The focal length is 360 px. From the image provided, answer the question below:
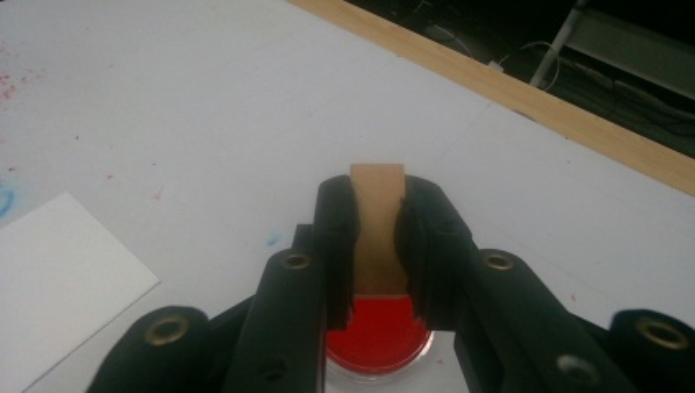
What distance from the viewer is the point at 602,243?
0.270m

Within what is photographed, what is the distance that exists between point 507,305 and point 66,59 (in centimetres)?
45.4

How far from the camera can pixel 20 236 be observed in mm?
232

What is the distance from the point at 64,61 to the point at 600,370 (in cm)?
46.6

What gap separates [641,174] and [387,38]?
321 mm

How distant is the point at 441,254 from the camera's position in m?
0.078

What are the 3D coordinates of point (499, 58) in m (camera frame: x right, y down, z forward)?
(0.706, -0.644, 1.631)

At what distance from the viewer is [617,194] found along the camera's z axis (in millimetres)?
302

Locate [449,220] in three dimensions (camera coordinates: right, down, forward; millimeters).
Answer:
(25, 5, 84)

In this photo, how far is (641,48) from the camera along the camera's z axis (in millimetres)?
1253

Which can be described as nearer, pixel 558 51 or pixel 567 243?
pixel 567 243

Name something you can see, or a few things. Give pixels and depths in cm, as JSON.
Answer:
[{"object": "wooden stamp", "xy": [377, 225], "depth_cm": 9.9}]

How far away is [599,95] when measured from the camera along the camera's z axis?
1.591 m

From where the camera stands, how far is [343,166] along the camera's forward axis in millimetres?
296

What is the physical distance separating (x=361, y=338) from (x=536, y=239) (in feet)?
0.522

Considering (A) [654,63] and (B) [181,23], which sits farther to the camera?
(A) [654,63]

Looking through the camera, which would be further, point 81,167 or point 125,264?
point 81,167

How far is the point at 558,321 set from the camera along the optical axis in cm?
5.7
